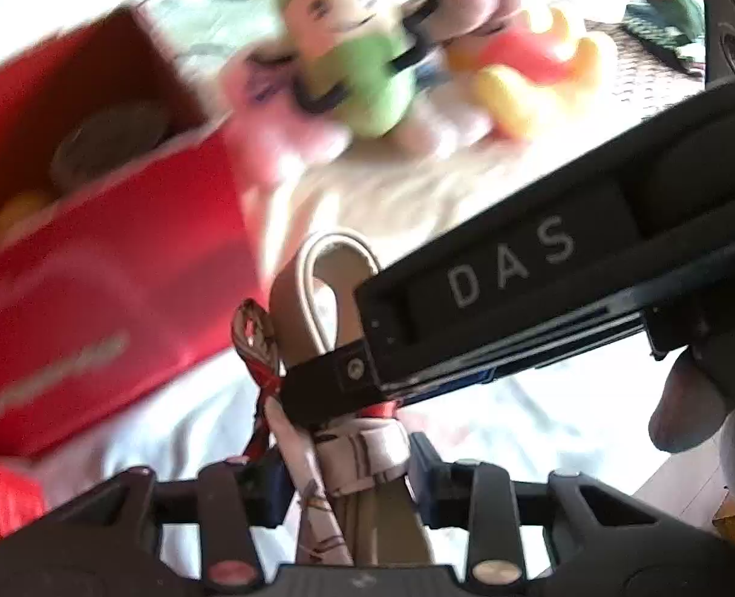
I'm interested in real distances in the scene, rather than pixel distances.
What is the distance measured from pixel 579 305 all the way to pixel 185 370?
206 millimetres

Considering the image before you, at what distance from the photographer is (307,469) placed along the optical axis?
11.1cm

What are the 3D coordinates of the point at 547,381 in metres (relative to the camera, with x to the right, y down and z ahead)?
(0.099, 0.044, 0.230)

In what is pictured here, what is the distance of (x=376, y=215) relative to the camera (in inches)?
11.36

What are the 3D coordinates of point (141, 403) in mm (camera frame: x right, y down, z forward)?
(-118, 53, 209)

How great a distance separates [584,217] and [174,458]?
20.7 centimetres

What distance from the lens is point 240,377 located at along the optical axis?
8.75 inches

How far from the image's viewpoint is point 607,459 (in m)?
0.21

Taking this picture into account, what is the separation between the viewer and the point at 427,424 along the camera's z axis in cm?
21.5

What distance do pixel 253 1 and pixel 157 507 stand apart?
2.064 feet

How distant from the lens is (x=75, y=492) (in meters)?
0.18

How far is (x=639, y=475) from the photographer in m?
0.20

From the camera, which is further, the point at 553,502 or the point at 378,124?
the point at 378,124

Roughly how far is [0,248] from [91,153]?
19.1 centimetres

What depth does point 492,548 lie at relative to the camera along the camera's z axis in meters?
0.06

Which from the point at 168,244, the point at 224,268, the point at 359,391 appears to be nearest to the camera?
the point at 359,391

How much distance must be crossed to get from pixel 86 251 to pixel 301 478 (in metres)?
0.11

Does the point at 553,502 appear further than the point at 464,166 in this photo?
No

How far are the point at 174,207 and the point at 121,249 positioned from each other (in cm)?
2.5

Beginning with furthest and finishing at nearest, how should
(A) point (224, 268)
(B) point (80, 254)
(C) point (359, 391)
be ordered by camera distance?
(A) point (224, 268) > (B) point (80, 254) > (C) point (359, 391)

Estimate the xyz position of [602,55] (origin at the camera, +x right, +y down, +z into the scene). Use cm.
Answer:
(19.7, -21.0, 30.4)

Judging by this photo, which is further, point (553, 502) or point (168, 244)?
point (168, 244)

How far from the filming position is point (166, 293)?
176mm
